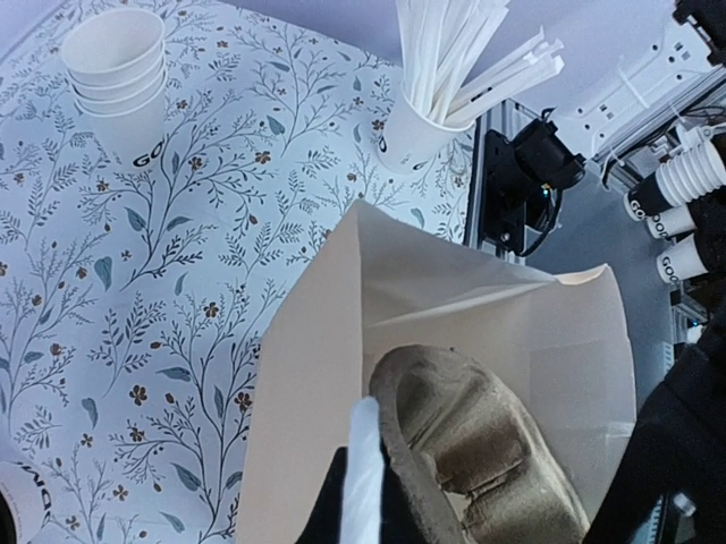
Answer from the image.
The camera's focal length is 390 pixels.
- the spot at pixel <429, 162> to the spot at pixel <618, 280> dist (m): 0.383
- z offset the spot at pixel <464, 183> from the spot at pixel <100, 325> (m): 0.198
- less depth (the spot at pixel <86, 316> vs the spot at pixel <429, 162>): spot at pixel <86, 316>
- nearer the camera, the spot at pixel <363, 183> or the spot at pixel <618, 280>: spot at pixel <363, 183>
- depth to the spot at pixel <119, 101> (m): 0.245
